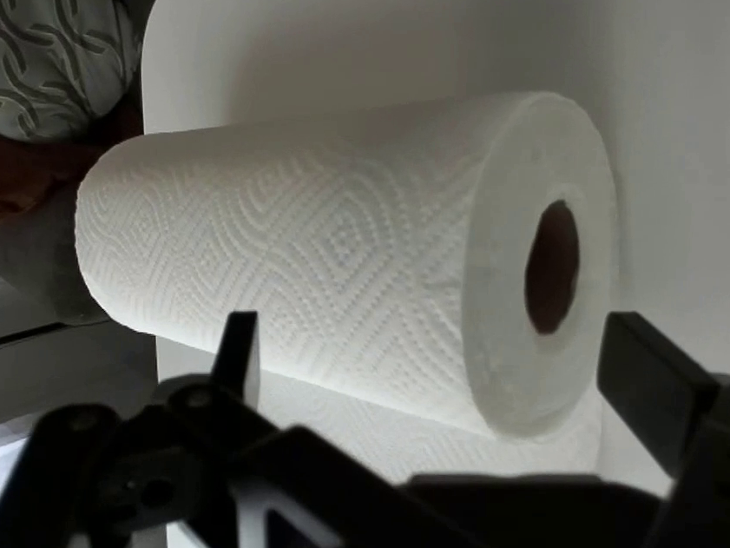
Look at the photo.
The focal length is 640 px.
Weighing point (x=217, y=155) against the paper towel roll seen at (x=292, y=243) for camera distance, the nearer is the paper towel roll seen at (x=292, y=243).
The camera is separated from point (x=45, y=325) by 1.695 meters.
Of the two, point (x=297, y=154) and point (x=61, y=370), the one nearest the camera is point (x=297, y=154).
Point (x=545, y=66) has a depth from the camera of 0.287 meters.
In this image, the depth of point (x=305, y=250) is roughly 0.235 meters.
